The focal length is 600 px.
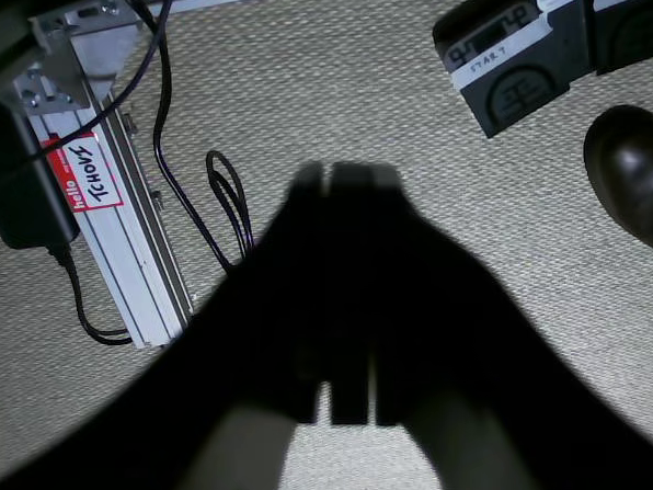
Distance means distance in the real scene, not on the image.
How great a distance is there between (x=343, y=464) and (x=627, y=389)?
511 mm

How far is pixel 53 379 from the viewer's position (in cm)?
97.4

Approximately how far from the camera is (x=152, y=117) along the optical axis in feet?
2.37

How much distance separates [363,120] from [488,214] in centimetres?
21.8

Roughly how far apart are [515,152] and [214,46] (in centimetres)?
39.1

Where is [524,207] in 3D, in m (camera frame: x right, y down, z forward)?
(0.269, -0.051, 0.801)

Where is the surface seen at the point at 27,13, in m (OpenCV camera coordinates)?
(-0.213, -0.166, 0.441)

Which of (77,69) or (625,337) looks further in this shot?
(625,337)

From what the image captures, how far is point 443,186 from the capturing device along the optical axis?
0.78m

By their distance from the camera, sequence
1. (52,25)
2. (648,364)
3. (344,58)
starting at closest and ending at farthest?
1. (52,25)
2. (344,58)
3. (648,364)

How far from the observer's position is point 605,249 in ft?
2.75

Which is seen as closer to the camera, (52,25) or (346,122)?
(52,25)

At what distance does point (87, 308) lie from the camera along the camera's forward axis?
89.6cm

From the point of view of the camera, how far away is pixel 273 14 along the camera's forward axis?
0.67 meters

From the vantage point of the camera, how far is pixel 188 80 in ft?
2.31

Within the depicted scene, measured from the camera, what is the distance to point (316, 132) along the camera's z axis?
2.431 feet

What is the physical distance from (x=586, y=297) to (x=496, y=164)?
0.904 ft

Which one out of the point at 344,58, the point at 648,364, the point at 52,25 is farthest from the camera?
the point at 648,364

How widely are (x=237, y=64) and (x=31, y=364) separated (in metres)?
0.59

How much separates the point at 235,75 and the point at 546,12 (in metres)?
0.35

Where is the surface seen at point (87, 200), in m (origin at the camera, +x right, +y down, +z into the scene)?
(-0.252, -0.048, 0.651)

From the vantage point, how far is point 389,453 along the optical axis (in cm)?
108.0
